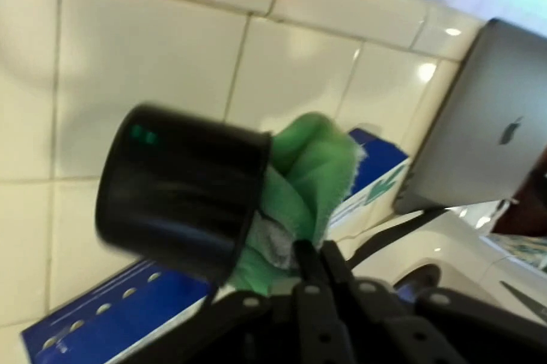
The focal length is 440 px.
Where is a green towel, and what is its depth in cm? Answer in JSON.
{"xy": [316, 154], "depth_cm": 17.0}
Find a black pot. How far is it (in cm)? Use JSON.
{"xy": [183, 176], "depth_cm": 17.1}
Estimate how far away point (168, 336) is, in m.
0.11
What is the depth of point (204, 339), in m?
0.10
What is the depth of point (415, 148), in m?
0.48
